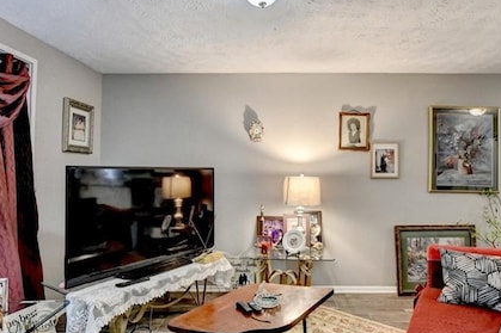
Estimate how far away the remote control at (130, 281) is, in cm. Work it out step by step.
Edge pixels: (115, 285), (150, 277)
Physical size across the view ~ 26.4 cm
Apparent size = sqrt((150 - 115)**2 + (285 - 277)**2) = 36 px
Focal length ~ 360 px
Depth = focal length * physical size / apparent size = 360 * 26.4 / 36 = 264.0 cm
